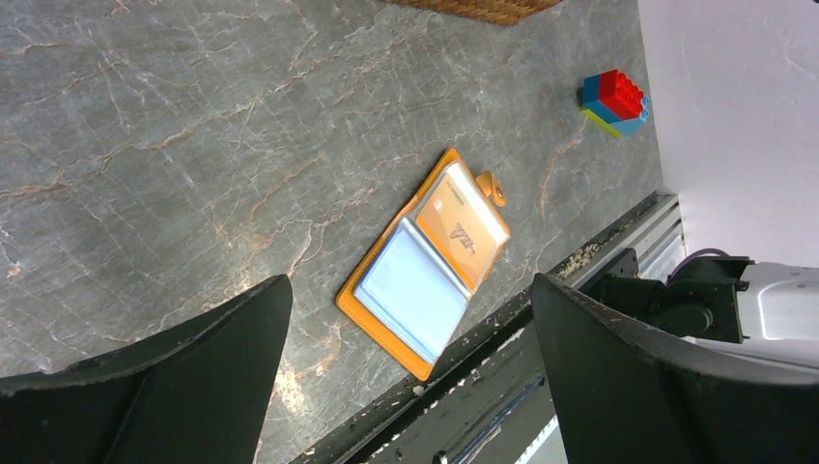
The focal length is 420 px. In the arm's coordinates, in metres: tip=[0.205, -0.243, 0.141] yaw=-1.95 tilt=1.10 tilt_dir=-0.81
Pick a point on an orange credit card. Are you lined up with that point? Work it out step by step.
Orange credit card: pixel (465, 224)
Where the gripper would land if it went straight down: (272, 275)
Offset right in the image ~ 0.155 m
Offset up in the image ~ 0.038 m
Image right, in the arm's axes = (cos(yaw), sin(yaw)) = (cos(-1.95), sin(-1.95)) = (-0.370, -0.929)
Image up, in the arm's axes = (-sin(yaw), cos(yaw)) = (0.929, -0.370)
Move = offset right * image right + offset up * image up = 0.155 * (-0.370, -0.929) + 0.038 * (0.929, -0.370) = (-0.022, -0.158) m
Target = tip + move = (0.205, -0.243) + (-0.022, -0.158) = (0.183, -0.401) m
Distance to move = sqrt((-0.022)**2 + (-0.158)**2) = 0.160 m
Lined up (within 0.02 m)? 0.160 >= 0.02, so no
